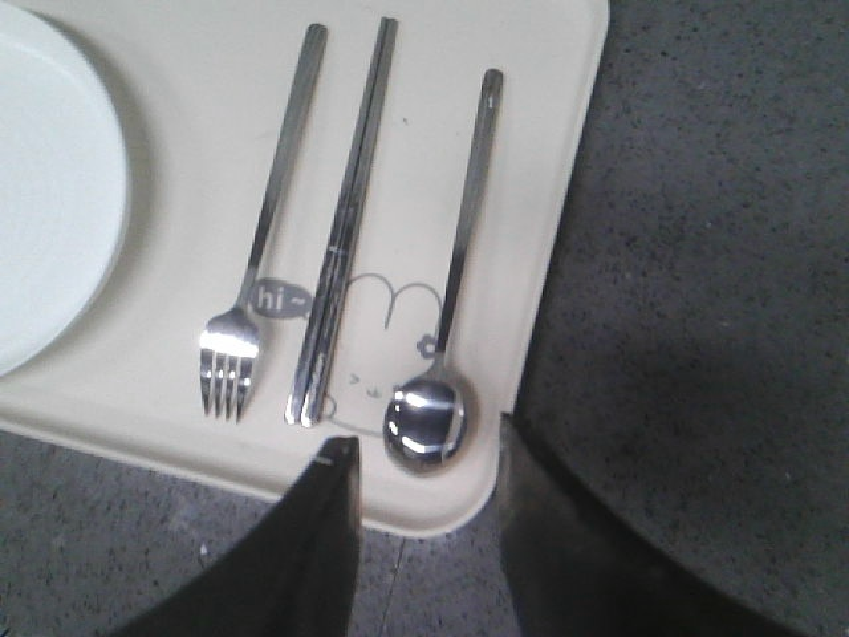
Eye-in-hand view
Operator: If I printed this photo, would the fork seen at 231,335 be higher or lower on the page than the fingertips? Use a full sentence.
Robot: In the photo, the fork seen at 231,335 appears higher than the fingertips.
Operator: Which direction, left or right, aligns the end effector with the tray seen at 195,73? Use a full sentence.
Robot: Horizontally, the tray seen at 195,73 is offset from the gripper to the left.
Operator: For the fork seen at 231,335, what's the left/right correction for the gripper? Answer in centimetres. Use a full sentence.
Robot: The left/right gap between the gripper fingers and the fork seen at 231,335 measures 8.8 cm left.
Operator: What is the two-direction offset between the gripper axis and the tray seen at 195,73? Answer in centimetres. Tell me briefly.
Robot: You'd move 11.0 cm left and 6.3 cm up.
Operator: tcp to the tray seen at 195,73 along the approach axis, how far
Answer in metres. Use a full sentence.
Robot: Only counting the approach direction, the tray seen at 195,73 is forward of the fingertip plane by 0.228 m.
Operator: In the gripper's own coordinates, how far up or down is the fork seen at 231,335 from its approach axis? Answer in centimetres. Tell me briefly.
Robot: Go 4.5 cm down.
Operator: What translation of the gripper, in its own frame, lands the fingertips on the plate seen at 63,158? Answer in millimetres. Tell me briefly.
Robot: It's 170 mm left, 26 mm up and 211 mm forward.
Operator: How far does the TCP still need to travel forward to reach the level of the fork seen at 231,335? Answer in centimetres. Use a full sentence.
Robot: The forward offset of the fork seen at 231,335 from the gripper's fingertips along the gripper's axis is 16.9 cm.
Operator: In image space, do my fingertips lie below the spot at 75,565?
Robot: Nope.
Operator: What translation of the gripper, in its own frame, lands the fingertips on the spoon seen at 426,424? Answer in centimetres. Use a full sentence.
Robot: The gripper should go 0.1 cm left, 7.4 cm down and 14.3 cm forward.
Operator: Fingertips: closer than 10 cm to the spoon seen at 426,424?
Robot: nope
